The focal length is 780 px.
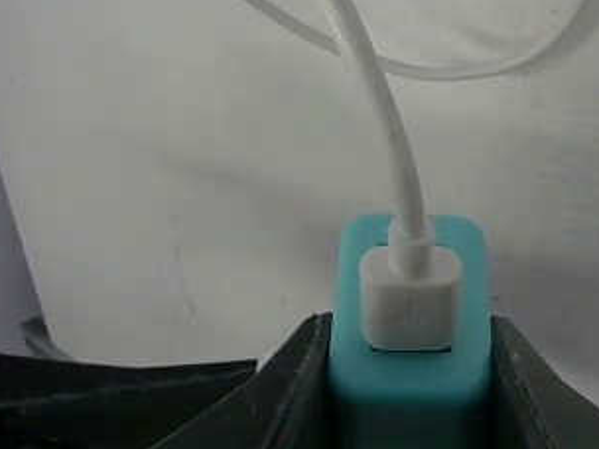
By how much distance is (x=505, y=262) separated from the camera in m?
0.251

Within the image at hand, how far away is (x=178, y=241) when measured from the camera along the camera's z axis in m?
0.436

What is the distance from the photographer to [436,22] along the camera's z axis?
0.241 meters

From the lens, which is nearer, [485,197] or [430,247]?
[430,247]

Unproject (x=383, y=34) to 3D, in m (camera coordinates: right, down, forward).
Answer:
(0.029, -0.064, 0.261)

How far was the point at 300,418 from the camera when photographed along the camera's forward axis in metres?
0.095

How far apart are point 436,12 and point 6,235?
53.8cm

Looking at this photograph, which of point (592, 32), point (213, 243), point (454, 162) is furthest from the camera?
point (213, 243)

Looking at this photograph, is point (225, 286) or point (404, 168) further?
point (225, 286)

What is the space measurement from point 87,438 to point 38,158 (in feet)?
1.273

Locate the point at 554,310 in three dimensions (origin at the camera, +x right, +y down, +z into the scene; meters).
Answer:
(0.082, 0.028, 0.241)

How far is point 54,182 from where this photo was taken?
553mm

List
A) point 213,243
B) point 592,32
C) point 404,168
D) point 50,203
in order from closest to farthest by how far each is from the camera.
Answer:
point 404,168 → point 592,32 → point 213,243 → point 50,203

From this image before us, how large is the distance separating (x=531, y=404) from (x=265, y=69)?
246 millimetres

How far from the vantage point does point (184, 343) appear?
0.477m

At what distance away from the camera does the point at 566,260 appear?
23.1 cm

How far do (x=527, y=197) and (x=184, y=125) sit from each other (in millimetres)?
202

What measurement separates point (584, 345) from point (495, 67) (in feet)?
0.301

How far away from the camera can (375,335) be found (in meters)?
0.118

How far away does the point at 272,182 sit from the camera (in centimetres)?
34.4

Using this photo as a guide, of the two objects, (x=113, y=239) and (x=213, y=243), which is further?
(x=113, y=239)

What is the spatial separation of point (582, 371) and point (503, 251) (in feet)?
0.153

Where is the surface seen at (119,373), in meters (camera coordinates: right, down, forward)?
(-0.044, 0.037, 0.198)
